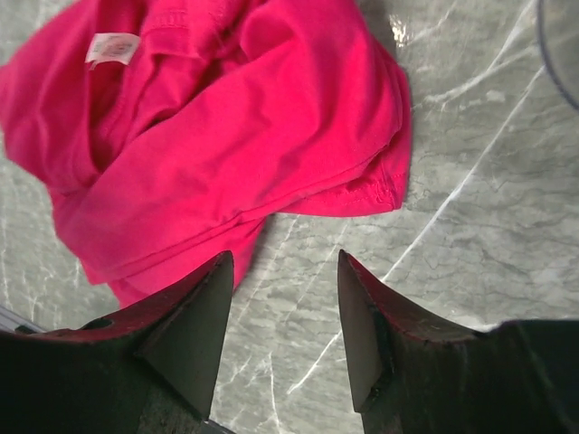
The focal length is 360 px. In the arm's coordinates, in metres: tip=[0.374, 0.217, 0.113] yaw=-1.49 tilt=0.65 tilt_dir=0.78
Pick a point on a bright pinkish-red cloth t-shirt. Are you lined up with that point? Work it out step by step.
Bright pinkish-red cloth t-shirt: at (248, 110)
Going straight down, the gripper lands at: (351, 196)
Offset right in the image ≈ -0.061 m
Offset up in the image ≈ 0.050 m
Image right, in the arm's axes = (cos(yaw), sin(yaw)) = (cos(-1.49), sin(-1.49)) = (0.081, -0.997)
Image up, in the arm's axes = (-sin(yaw), cos(yaw)) = (0.997, 0.081)
Move = offset right * image right + offset up * image up = -0.061 * (0.081, -0.997) + 0.050 * (0.997, 0.081) = (0.045, 0.065) m
New position = tip + move = (0.374, 0.217) + (0.045, 0.065) = (0.419, 0.282) m
Length of the move = sqrt(0.045^2 + 0.065^2) = 0.079 m
Lined up (within 0.02 m)? 0.079 >= 0.02, so no
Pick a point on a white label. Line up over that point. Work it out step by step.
White label: at (109, 47)
Going straight down, the gripper lands at: (351, 196)
Offset right in the image ≈ -0.165 m
Offset up in the image ≈ 0.087 m
Image right, in the arm's axes = (cos(yaw), sin(yaw)) = (cos(-1.49), sin(-1.49)) = (0.081, -0.997)
Image up, in the arm's axes = (-sin(yaw), cos(yaw)) = (0.997, 0.081)
Move = offset right * image right + offset up * image up = -0.165 * (0.081, -0.997) + 0.087 * (0.997, 0.081) = (0.073, 0.172) m
New position = tip + move = (0.374, 0.217) + (0.073, 0.172) = (0.447, 0.389) m
Length of the move = sqrt(0.073^2 + 0.172^2) = 0.187 m
Lined up already (within 0.02 m)? 0.187 >= 0.02, so no
